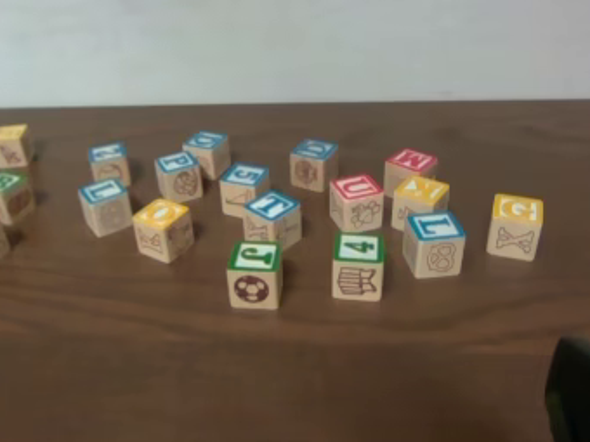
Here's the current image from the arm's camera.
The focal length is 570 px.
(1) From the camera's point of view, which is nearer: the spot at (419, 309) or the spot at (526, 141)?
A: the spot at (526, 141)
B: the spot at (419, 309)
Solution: B
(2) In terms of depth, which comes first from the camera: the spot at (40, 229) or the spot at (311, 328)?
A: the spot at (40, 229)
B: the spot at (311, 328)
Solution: B
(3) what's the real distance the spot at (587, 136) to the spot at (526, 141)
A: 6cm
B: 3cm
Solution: A
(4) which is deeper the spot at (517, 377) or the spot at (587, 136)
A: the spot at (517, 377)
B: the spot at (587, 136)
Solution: B
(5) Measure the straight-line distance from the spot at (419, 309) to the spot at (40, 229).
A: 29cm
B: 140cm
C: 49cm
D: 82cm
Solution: A
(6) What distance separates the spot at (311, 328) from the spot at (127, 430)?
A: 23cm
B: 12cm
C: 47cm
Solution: B
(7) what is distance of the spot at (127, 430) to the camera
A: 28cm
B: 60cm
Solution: A
